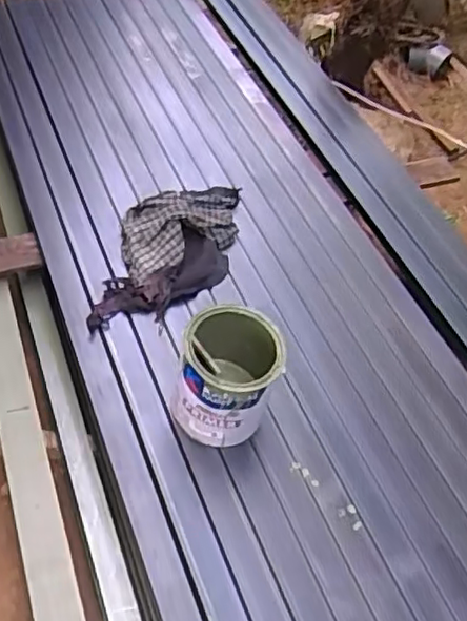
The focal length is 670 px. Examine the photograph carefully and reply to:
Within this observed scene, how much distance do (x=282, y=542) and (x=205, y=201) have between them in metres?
0.761

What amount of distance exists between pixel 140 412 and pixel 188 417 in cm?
9.3

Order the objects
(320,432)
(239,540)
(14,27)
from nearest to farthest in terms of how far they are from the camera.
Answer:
(239,540)
(320,432)
(14,27)

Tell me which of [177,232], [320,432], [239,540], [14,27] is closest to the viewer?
[239,540]

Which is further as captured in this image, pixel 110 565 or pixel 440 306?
pixel 440 306

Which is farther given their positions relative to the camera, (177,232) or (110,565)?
(177,232)

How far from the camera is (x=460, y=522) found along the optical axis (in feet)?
4.062

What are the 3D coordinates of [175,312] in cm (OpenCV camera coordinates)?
(-12.1, 0.1, 136.9)

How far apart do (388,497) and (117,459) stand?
473mm

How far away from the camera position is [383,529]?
3.906 feet

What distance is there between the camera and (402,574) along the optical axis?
1.145m

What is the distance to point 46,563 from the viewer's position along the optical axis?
3.592ft

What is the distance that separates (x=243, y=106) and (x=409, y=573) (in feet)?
4.054

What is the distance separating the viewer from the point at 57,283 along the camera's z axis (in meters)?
1.375

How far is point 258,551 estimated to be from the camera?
1.118 meters

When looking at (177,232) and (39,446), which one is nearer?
(39,446)

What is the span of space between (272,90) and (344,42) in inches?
10.96

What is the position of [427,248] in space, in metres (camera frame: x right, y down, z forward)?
(0.520, -0.174, 1.883)

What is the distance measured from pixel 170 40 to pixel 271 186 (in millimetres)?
667

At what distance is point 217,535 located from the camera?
111.5 cm

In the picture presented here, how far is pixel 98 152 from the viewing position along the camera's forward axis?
60.70 inches

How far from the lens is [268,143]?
175.0cm

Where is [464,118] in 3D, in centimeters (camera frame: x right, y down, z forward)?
(80.5, -68.3, 241.7)
